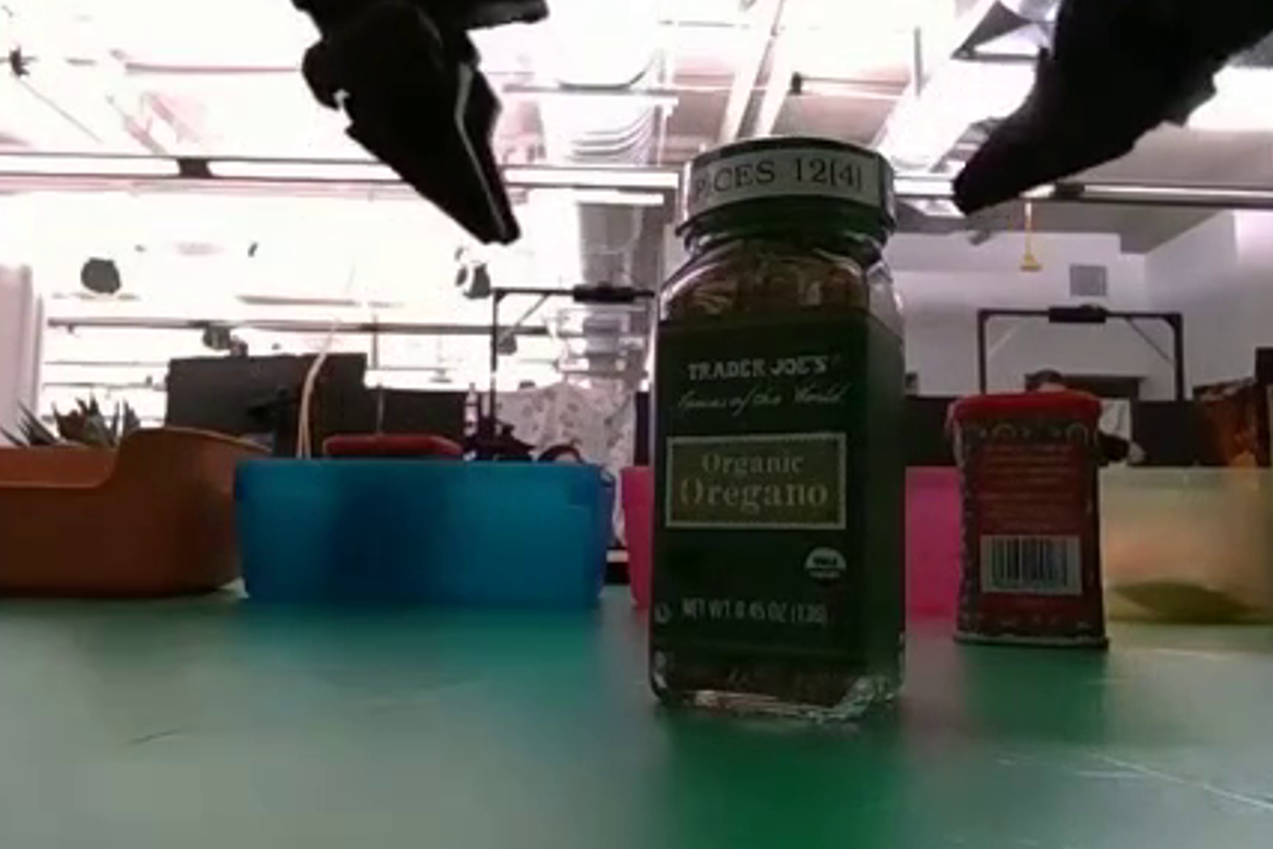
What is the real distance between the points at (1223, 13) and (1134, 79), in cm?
4.7
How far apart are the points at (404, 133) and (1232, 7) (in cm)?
32.0
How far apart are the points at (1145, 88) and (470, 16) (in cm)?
30.0
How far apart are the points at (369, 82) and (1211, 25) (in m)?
0.298
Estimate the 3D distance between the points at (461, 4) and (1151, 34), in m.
0.288
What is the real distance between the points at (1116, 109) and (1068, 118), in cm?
1.7
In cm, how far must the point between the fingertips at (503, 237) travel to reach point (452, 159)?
5.7
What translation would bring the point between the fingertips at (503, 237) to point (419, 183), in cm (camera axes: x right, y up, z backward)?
-3.2, 1.5, 4.7
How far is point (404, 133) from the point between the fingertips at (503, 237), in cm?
7.4
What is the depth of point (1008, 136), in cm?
37.3
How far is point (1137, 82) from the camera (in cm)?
33.9
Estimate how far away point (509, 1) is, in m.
0.450
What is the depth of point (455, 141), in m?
0.441
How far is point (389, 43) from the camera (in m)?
0.388
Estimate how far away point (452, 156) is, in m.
0.445
